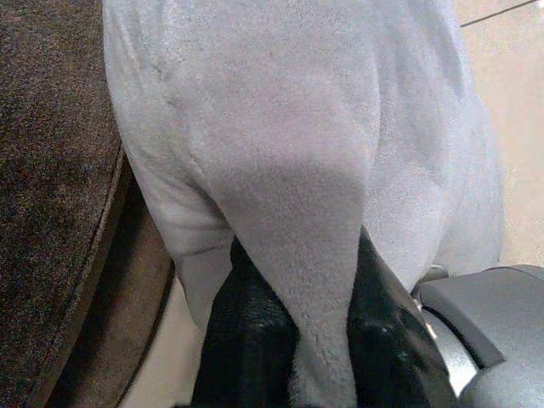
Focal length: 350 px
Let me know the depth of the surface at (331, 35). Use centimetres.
8.1 cm.
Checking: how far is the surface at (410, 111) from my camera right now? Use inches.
4.6 in.
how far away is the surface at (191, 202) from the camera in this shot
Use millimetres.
100 mm.
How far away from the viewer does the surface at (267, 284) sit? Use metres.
0.061 m.
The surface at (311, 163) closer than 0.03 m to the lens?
No.
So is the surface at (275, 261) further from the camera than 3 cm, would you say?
Yes.
